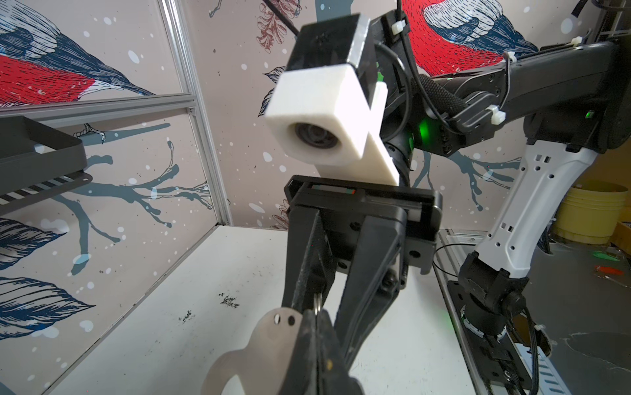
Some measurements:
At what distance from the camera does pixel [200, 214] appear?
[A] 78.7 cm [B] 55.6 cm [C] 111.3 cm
[A] 78.7 cm

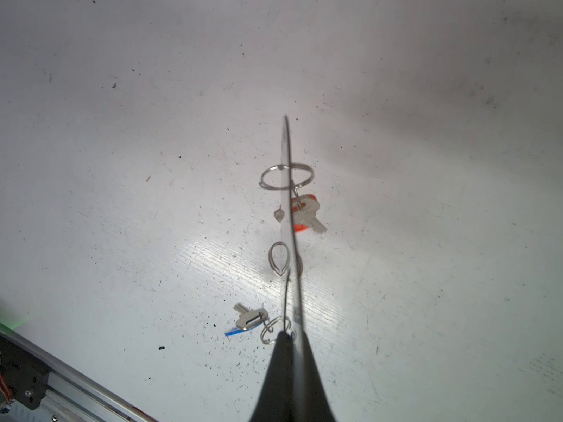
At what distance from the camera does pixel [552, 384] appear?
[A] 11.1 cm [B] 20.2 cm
[B] 20.2 cm

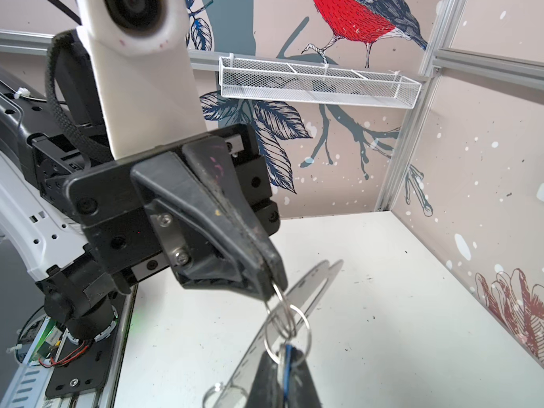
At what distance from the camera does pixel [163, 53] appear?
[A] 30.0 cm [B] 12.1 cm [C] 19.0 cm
[B] 12.1 cm

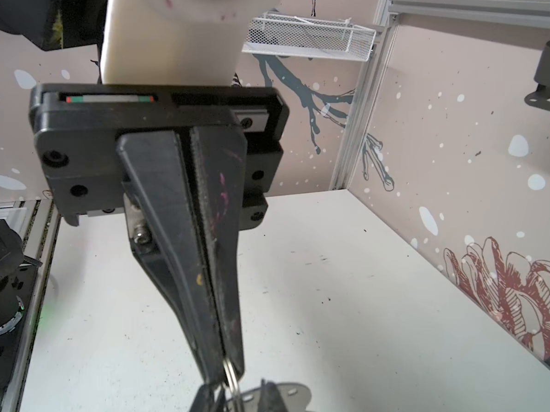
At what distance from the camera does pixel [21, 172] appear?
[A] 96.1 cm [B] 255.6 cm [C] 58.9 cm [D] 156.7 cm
[C] 58.9 cm

